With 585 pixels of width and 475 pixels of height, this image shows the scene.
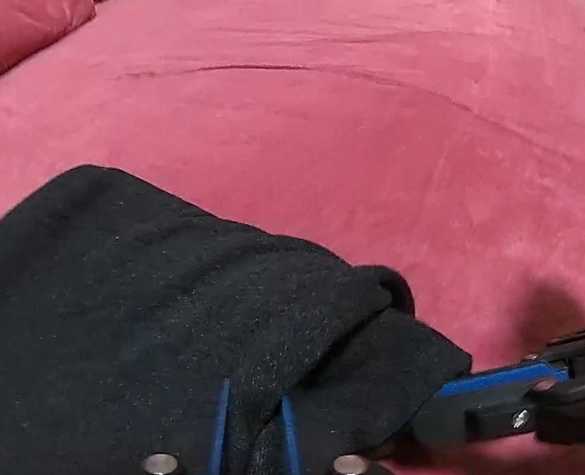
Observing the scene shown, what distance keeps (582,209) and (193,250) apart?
27.5 cm

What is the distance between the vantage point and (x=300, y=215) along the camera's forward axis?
0.26m

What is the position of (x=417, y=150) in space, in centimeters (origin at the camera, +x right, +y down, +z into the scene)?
(9.7, -6.8, 29.5)

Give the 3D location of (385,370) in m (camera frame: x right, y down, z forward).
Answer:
(0.037, 0.051, 0.148)

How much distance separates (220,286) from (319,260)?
4.8 centimetres

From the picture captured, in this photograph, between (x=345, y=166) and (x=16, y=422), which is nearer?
(x=16, y=422)

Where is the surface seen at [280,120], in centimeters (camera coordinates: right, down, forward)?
(-0.9, -10.3, 34.0)

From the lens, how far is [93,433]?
5.47 inches

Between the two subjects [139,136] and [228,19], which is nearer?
[139,136]

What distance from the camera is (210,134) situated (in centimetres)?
34.0

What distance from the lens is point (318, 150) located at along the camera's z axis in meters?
0.31

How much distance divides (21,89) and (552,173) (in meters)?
0.82

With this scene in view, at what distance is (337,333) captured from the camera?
14.8 cm

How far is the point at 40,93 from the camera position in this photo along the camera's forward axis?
53.6 cm

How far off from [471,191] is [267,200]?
0.14 meters

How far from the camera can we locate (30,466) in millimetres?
126

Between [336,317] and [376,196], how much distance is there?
0.14m

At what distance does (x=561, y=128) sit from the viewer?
0.31m

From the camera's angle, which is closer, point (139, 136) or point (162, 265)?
point (162, 265)

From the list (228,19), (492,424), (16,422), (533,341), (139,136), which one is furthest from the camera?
(228,19)

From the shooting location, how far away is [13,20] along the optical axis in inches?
26.91

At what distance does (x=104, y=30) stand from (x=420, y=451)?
0.92 m

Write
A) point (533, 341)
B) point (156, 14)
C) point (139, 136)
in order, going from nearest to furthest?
point (533, 341) → point (139, 136) → point (156, 14)
